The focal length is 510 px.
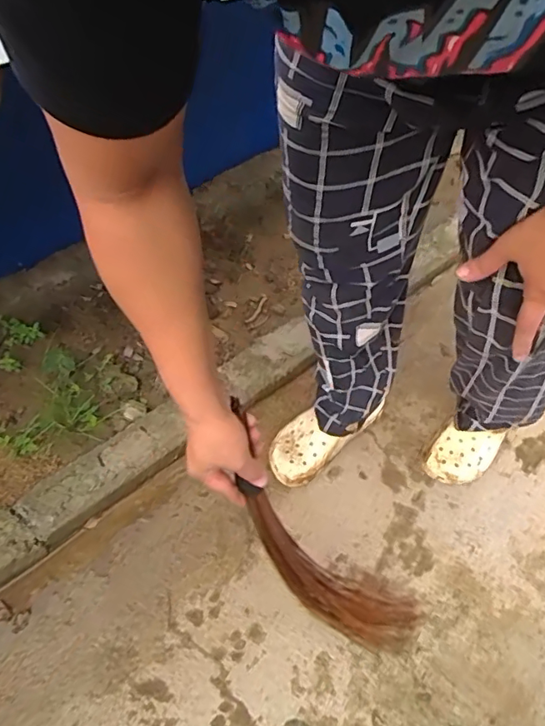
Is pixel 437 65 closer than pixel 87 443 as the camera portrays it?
Yes

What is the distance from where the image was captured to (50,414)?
950 millimetres

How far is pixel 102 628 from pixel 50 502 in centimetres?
21.7

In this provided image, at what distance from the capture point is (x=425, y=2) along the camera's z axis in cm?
23.2

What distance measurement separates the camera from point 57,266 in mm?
1133

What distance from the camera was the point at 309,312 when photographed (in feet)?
2.601

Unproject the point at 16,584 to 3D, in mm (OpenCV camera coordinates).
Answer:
(-412, 357, 813)

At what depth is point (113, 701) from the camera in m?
0.736

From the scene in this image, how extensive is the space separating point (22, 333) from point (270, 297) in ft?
1.776

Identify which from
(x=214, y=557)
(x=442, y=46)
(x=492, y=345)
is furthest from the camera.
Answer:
(x=214, y=557)

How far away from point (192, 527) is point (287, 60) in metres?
0.728

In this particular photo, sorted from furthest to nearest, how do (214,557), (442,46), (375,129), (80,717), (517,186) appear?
1. (214,557)
2. (80,717)
3. (375,129)
4. (517,186)
5. (442,46)

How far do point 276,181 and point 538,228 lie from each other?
1025 mm

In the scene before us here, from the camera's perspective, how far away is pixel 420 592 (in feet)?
2.742

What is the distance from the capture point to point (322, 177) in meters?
0.561

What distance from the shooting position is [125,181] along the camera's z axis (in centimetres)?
35.1

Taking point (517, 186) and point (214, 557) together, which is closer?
point (517, 186)

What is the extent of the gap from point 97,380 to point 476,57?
0.892m

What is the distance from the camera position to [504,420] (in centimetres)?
79.8

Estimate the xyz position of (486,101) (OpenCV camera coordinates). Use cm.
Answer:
(17.9, -22.0, 42.4)

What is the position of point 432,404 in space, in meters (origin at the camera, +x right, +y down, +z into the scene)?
(0.331, 0.085, 1.043)

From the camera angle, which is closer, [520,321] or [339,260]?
[520,321]

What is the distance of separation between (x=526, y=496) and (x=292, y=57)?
0.838 metres
